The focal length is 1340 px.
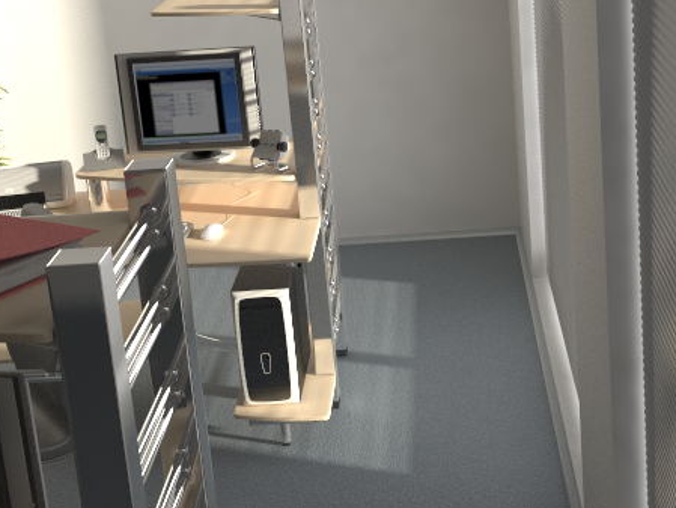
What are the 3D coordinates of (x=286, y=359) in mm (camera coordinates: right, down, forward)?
(-174, 356, 4592)

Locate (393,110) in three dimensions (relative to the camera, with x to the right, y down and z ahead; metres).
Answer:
(0.27, -0.69, 6.45)

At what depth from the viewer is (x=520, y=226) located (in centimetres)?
659

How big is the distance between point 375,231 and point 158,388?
4.35m

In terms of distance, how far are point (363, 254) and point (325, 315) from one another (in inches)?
68.4

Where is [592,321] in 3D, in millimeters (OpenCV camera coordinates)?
(619, 164, 3256)

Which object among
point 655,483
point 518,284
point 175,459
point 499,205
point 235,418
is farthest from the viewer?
point 499,205

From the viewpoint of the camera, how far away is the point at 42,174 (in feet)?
16.6

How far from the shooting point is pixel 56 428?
3797mm

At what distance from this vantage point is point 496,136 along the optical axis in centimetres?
646

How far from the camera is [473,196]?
6.57m

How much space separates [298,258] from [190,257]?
37 centimetres

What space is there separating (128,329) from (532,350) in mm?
1558

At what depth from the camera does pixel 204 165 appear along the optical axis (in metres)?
4.87

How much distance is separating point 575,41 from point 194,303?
3252mm

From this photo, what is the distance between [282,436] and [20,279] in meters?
2.77

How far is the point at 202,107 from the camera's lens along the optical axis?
483 cm

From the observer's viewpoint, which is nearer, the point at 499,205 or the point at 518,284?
the point at 518,284

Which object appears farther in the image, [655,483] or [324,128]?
[324,128]

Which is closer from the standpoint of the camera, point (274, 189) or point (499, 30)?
point (274, 189)

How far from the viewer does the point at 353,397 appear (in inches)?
197

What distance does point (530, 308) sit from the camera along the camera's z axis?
18.5 ft

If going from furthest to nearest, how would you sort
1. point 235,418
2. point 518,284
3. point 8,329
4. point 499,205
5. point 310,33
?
point 499,205, point 518,284, point 310,33, point 235,418, point 8,329
